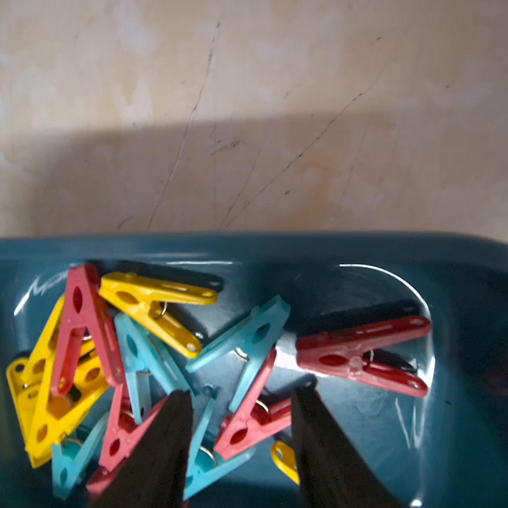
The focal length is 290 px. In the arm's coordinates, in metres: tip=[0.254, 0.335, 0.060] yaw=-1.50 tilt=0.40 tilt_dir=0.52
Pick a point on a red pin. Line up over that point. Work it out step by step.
Red pin: at (251, 422)
Where the gripper would land: (252, 359)
Gap right in the picture ≈ 0.000 m
Gap up in the picture ≈ -0.029 m
Picture right, in the arm's axes = (cos(yaw), sin(yaw)) = (cos(-1.50), sin(-1.50)) = (0.071, -0.997)
Picture up, in the arm's axes = (-sin(yaw), cos(yaw)) = (0.997, 0.071)
Move = gap right × picture right + gap up × picture up = 0.000 × (0.071, -0.997) + (-0.029) × (0.997, 0.071) = (-0.029, -0.002) m
New position = tip + move = (0.254, 0.335) + (-0.029, -0.002) = (0.225, 0.333) m
Distance to move = √((-0.029)² + (-0.002)²) = 0.029 m
Lined up already (within 0.02 m)? 0.029 ≥ 0.02, so no
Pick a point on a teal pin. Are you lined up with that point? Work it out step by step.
Teal pin: at (208, 480)
Where the gripper would land: (252, 359)
Gap right in the picture ≈ -0.021 m
Gap up in the picture ≈ -0.063 m
Picture right, in the arm's axes = (cos(yaw), sin(yaw)) = (cos(-1.50), sin(-1.50)) = (0.071, -0.997)
Picture up, in the arm's axes = (-sin(yaw), cos(yaw)) = (0.997, 0.071)
Move = gap right × picture right + gap up × picture up = -0.021 × (0.071, -0.997) + (-0.063) × (0.997, 0.071) = (-0.064, 0.016) m
New position = tip + move = (0.254, 0.335) + (-0.064, 0.016) = (0.190, 0.351) m
Distance to move = √((-0.064)² + 0.016²) = 0.066 m
Lined up (within 0.02 m)? 0.066 ≥ 0.02, so no
